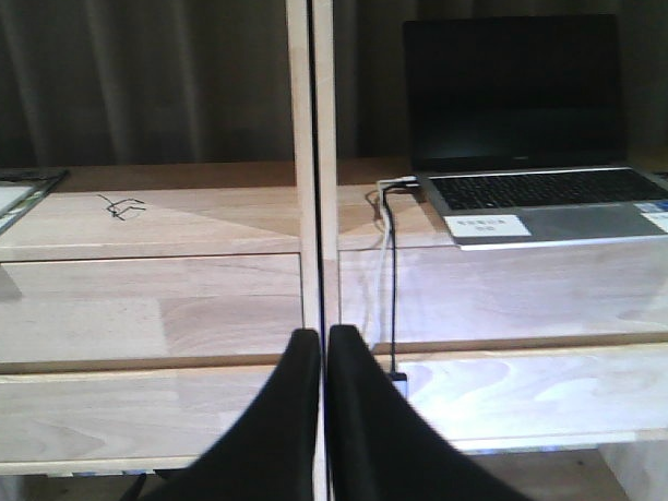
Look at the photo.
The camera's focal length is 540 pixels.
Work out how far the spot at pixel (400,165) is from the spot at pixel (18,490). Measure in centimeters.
91.7
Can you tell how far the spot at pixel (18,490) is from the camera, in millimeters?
1015
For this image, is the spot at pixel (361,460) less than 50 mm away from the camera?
no
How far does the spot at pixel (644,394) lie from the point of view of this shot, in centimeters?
72.5
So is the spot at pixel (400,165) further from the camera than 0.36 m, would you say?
yes
